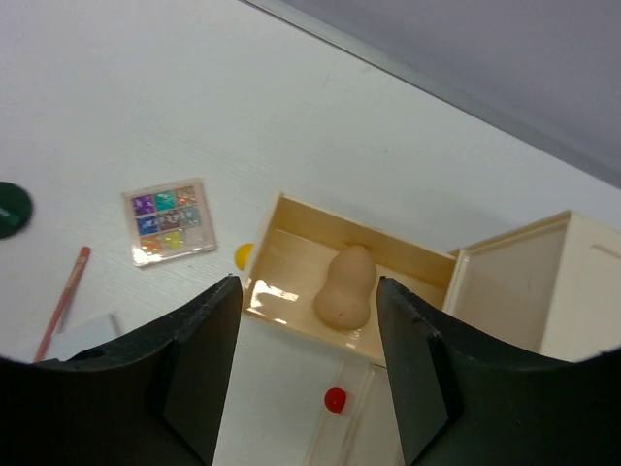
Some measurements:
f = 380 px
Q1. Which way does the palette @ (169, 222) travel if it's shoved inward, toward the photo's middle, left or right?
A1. right

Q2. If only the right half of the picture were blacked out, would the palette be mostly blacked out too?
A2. no

